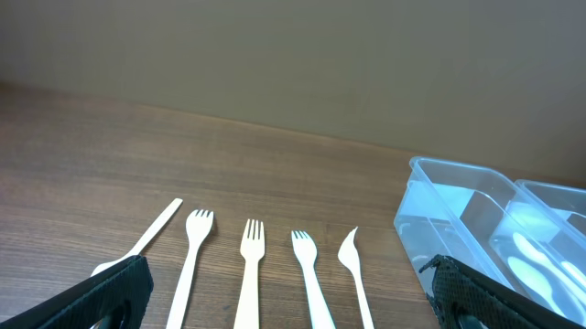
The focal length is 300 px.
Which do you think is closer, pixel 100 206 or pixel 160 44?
pixel 100 206

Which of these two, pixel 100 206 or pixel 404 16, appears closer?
pixel 100 206

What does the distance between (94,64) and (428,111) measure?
25.92 inches

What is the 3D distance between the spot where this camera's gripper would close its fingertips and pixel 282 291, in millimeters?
212

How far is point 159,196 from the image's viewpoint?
1.215 ft

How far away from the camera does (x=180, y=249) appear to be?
30.5cm

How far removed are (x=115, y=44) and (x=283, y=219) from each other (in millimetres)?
456

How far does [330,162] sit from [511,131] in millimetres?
411

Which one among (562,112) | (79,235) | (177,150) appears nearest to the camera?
(79,235)

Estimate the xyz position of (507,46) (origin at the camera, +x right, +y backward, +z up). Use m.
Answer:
(0.388, -0.533, 0.217)

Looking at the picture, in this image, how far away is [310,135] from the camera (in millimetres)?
622

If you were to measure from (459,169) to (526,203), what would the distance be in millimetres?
81

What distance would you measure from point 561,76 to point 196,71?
697 millimetres

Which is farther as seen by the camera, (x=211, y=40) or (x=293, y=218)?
(x=211, y=40)

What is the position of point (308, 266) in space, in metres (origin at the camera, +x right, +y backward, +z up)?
(0.015, -0.315, -0.107)

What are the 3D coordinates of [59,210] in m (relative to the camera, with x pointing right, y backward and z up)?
(-0.252, -0.317, -0.049)

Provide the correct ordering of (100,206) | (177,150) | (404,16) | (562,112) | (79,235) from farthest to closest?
(562,112), (404,16), (177,150), (100,206), (79,235)

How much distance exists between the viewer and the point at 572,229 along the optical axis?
0.310 m

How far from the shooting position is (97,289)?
7.1 cm

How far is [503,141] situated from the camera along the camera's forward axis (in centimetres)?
63.6

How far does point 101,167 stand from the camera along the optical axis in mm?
394

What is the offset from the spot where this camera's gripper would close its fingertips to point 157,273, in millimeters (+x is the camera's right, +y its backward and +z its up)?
(-127, -181, -68)

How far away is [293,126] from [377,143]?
18.7 cm

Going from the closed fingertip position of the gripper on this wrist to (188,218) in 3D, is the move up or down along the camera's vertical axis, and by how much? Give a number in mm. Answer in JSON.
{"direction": "down", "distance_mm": 25}

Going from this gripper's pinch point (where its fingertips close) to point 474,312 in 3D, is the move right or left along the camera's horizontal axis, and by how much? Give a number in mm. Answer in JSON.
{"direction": "right", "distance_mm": 47}

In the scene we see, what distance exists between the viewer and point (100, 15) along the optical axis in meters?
0.513

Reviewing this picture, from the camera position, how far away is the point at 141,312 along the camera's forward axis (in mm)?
91
